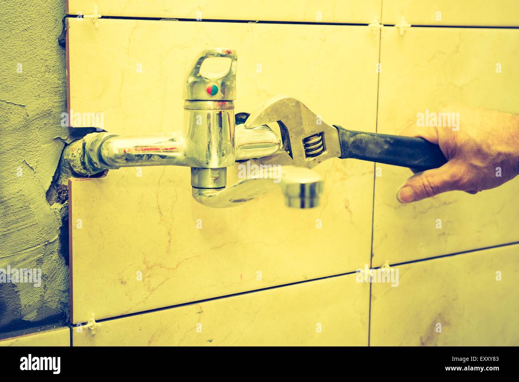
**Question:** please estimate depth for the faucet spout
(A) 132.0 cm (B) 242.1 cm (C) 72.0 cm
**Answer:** (C) 72.0 cm

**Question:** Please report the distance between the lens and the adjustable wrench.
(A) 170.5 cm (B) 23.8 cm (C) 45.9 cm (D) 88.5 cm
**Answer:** (D) 88.5 cm

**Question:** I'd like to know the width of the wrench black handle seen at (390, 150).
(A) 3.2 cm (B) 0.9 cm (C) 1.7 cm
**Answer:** (A) 3.2 cm

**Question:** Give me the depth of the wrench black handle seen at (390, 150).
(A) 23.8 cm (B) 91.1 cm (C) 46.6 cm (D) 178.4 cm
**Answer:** (B) 91.1 cm

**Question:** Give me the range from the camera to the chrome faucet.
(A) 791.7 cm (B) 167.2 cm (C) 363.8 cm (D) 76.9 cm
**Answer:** (D) 76.9 cm

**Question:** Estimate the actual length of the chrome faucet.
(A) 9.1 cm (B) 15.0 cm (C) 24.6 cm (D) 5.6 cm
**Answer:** (C) 24.6 cm

